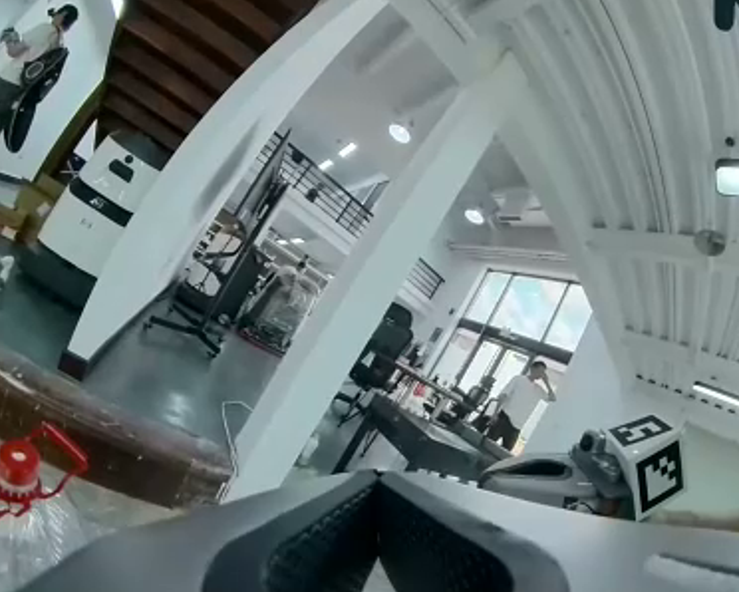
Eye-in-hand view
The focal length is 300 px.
Operator: Which has more distance from the camera: point (614, 483) or point (183, 207)?
Robot: Point (183, 207)
Operator: Q: distance between point (614, 483) and point (340, 366)?
Robot: 4 feet
Operator: Could you figure out which of point (372, 136) and point (443, 84) is farther away?
Robot: Point (372, 136)
Operator: Please determine how far apart point (443, 84) and point (594, 124) are.
Robot: 17 feet
Operator: Which sits closer to the camera, point (594, 124) or point (340, 366), in this frame?
Robot: Point (340, 366)
Operator: What is the true 3D distance from point (183, 207) to point (372, 136)?
Robot: 22 feet
Operator: So is point (112, 390) further from the camera than 8 feet, would you say?
Robot: No
